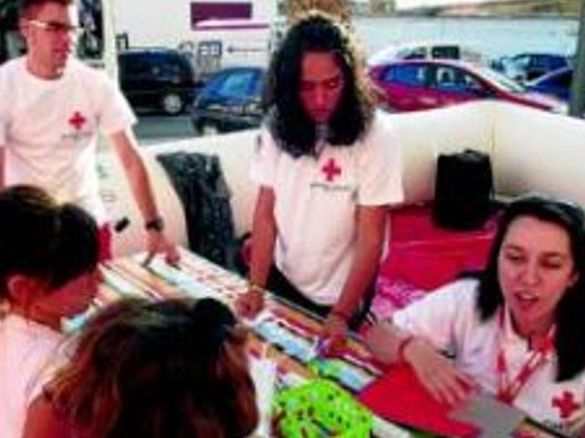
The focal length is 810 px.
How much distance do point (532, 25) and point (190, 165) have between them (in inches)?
952

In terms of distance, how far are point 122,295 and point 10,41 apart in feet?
18.7

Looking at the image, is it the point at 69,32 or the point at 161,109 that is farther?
the point at 161,109

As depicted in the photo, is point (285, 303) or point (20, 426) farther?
point (285, 303)

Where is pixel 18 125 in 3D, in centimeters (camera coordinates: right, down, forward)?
(-79, -27, 231)

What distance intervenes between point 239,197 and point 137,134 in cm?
807

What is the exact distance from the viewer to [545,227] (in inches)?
66.2

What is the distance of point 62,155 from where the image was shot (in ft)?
7.82

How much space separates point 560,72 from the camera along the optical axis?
11.5 m

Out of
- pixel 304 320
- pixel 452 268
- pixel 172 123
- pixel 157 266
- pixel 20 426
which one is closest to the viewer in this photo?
pixel 20 426

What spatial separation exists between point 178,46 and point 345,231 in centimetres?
1360

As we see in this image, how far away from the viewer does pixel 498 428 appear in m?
1.59

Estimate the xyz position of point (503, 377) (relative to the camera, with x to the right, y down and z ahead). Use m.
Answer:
(0.45, 0.34, 1.77)

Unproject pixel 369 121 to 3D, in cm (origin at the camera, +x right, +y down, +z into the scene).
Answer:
(19, -24, 204)

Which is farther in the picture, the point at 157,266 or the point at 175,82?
the point at 175,82

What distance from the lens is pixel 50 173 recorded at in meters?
2.37

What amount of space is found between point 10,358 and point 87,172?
1214mm

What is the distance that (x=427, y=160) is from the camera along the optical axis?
5.64 meters

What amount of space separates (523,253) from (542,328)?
0.58 ft

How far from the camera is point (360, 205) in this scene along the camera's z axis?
2.07 metres

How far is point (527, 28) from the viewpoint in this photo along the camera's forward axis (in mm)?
25726

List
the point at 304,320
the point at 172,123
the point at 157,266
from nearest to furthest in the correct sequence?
the point at 304,320 → the point at 157,266 → the point at 172,123

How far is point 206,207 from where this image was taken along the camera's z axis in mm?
4210
